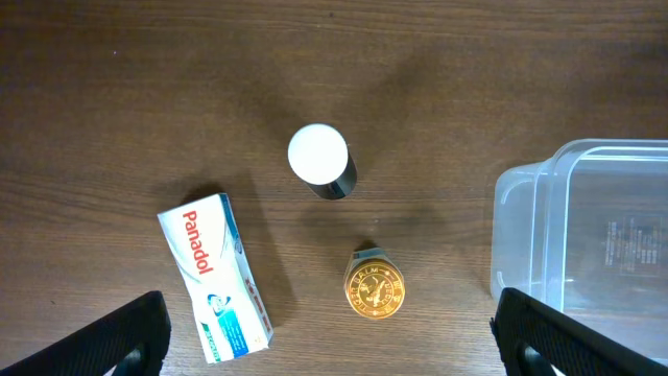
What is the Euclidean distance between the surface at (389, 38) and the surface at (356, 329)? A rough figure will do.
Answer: 242 mm.
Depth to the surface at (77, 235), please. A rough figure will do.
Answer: 287 mm.
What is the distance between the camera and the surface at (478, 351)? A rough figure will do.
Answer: 274 mm.
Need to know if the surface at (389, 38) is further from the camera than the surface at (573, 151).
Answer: Yes.
